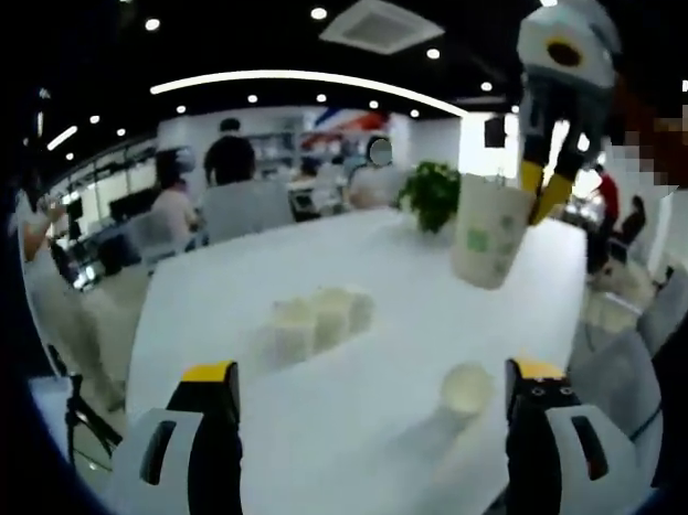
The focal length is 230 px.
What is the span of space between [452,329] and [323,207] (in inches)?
102.16

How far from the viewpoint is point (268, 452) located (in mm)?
214

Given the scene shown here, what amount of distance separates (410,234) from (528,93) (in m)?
0.863

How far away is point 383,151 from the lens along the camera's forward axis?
5923 millimetres

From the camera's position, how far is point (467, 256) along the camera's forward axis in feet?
0.546

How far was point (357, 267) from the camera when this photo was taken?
69.4 cm

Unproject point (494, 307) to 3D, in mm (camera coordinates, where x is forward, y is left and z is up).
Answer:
(462, -350, -116)

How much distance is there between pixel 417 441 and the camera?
0.221 m

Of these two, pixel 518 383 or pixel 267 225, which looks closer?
pixel 518 383

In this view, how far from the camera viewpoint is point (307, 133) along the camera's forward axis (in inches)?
192.07

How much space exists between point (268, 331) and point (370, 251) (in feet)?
1.519

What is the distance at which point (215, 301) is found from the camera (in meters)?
0.548

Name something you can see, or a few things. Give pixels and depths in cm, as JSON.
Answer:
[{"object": "leafy green plant", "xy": [431, 195], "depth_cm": 74.1}, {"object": "single cup", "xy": [466, 389], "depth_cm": 20.5}, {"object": "counter", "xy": [387, 344], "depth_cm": 40.1}, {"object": "held cup", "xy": [489, 246], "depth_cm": 15.0}]

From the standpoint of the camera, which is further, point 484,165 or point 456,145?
point 456,145

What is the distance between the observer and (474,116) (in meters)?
4.612

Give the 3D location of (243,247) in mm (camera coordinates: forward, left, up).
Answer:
(914, 417, 42)

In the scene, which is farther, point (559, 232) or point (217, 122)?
point (217, 122)

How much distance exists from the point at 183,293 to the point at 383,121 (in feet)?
21.642
